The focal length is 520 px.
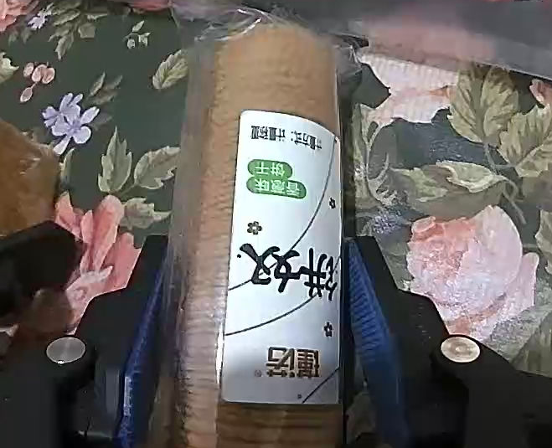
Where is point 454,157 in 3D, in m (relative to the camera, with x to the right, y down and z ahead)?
(0.046, -0.016, 0.129)

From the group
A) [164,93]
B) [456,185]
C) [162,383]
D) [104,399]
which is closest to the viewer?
[104,399]

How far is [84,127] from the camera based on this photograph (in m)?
0.157

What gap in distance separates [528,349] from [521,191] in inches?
1.59

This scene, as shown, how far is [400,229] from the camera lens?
0.124 metres

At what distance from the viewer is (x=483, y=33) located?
0.126 meters

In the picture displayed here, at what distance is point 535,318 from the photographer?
0.355 feet

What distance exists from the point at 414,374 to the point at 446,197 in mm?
59

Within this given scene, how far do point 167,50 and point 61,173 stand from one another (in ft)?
0.175

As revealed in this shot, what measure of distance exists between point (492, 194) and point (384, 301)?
0.159 ft

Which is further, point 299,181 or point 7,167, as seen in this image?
point 7,167

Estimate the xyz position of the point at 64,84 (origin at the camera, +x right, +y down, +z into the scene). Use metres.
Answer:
(-0.076, -0.048, 0.169)

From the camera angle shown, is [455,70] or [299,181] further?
[455,70]

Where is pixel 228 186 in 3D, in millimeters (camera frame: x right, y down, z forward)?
(-10, -8, 106)

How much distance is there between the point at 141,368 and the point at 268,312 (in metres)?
0.027

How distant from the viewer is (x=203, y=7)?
0.158 m

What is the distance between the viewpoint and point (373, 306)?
0.096m

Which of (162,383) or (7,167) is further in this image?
(7,167)

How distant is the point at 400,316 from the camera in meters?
0.091

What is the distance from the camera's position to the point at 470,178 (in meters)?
0.126

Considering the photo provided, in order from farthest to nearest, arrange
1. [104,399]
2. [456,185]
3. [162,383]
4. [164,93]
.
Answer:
[164,93] → [456,185] → [162,383] → [104,399]

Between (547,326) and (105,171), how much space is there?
0.127 meters

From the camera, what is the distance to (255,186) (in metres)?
0.104
